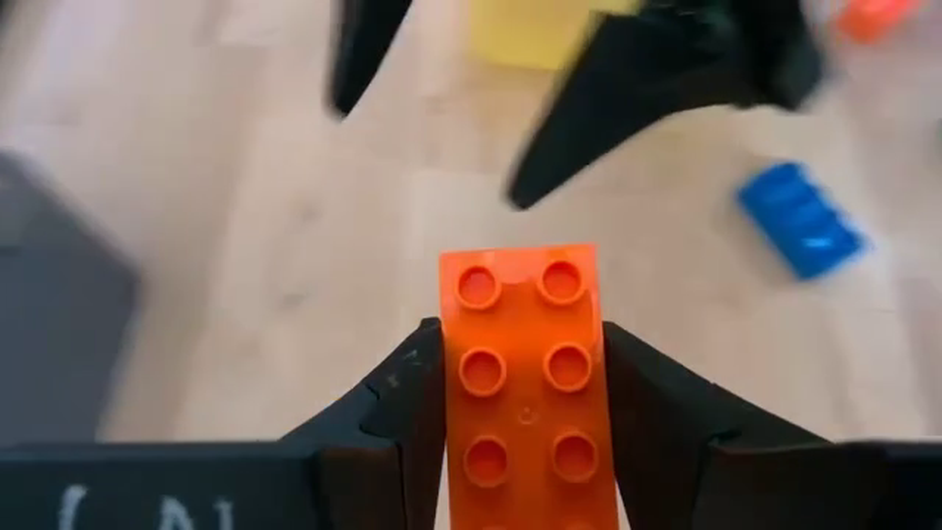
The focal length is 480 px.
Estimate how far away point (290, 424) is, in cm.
21.9
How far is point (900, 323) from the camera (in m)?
0.262
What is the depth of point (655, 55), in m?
0.137
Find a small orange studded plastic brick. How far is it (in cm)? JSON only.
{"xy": [532, 477], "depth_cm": 8.8}
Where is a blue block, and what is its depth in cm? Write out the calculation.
Location: (810, 233)
Edges: (762, 172), (836, 264)
Apparent size = √((836 - 762)² + (264 - 172)²) = 118 px
Physical size ≈ 6.2 cm
Depth = focal length × physical size / apparent size = 480 × 6.2 / 118 = 25.2 cm
